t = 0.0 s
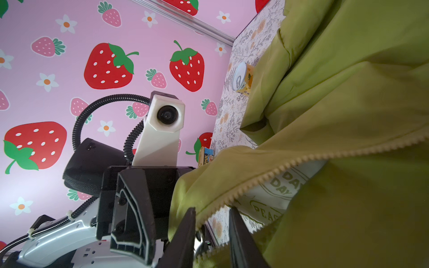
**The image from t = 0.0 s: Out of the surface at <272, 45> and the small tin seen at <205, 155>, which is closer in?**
the surface at <272, 45>

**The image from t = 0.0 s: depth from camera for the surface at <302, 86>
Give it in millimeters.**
206mm

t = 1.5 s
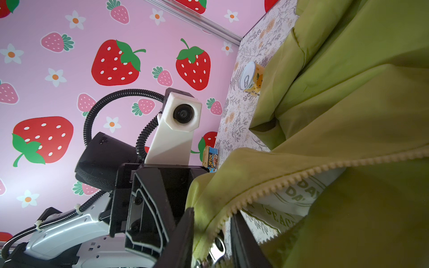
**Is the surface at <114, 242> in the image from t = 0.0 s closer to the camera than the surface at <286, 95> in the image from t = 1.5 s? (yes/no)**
yes

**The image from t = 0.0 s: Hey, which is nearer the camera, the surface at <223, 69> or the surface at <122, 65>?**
the surface at <122, 65>

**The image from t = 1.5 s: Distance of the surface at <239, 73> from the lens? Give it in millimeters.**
631mm

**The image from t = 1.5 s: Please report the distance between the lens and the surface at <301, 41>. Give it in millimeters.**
197mm

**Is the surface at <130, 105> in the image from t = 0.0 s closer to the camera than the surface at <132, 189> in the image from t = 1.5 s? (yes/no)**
no

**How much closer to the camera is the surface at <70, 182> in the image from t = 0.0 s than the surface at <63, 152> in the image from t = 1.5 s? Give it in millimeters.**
400mm

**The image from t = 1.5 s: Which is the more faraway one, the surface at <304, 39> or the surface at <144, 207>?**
the surface at <304, 39>

